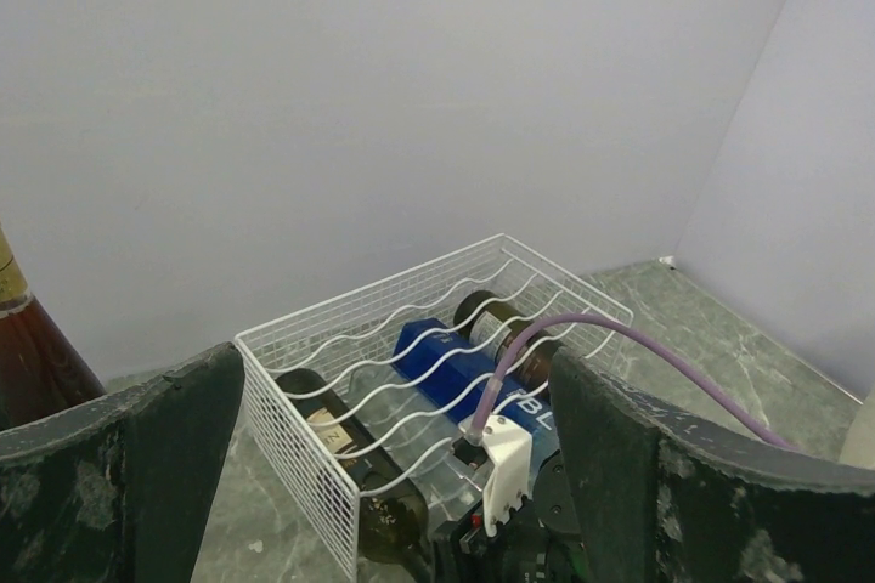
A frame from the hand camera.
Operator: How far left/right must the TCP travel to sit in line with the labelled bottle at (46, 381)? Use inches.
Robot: 10 left
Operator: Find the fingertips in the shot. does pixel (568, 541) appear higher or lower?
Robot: lower
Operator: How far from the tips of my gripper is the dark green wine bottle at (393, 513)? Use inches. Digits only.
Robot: 13
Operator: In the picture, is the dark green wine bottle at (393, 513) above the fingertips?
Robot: no
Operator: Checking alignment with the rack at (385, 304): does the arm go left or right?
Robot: left
